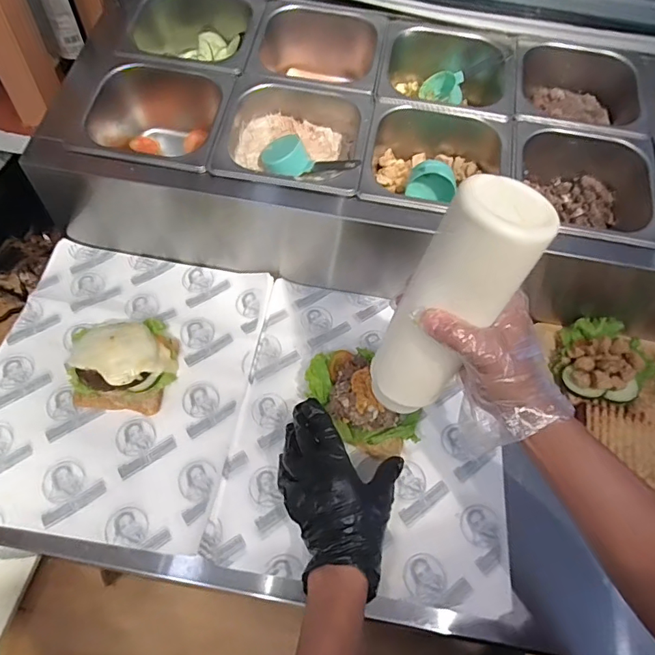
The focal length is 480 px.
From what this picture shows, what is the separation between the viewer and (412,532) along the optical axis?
50.6 centimetres

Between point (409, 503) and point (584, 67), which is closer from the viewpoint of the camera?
point (409, 503)

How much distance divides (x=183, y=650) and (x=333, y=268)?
1049 millimetres

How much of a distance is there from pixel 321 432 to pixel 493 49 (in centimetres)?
57.0

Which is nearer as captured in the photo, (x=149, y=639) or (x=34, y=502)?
(x=34, y=502)

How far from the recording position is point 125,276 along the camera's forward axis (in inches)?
25.56

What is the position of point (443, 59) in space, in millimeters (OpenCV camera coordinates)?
(172, -397, 710)

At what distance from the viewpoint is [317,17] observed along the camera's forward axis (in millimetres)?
679

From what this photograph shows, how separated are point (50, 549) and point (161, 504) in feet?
0.365

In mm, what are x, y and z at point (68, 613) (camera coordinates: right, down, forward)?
(-618, 682, 1143)

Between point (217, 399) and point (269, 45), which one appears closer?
point (217, 399)

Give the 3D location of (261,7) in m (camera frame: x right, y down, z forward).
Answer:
(-0.092, -0.445, 0.668)

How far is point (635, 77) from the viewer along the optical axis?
0.656 meters

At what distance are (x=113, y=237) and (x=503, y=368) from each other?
57.0 cm

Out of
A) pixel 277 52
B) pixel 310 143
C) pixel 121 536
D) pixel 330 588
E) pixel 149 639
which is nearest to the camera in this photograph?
pixel 330 588

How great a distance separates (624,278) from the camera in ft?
2.138

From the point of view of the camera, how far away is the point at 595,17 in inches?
26.96

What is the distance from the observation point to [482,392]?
363 millimetres

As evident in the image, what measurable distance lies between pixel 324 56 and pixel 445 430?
1.879 feet

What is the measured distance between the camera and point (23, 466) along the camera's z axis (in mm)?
515

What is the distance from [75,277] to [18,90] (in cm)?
26.0

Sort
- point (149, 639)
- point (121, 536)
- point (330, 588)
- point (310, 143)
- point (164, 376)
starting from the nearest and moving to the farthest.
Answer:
point (330, 588), point (121, 536), point (164, 376), point (310, 143), point (149, 639)

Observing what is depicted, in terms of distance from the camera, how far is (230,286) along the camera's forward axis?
2.135ft
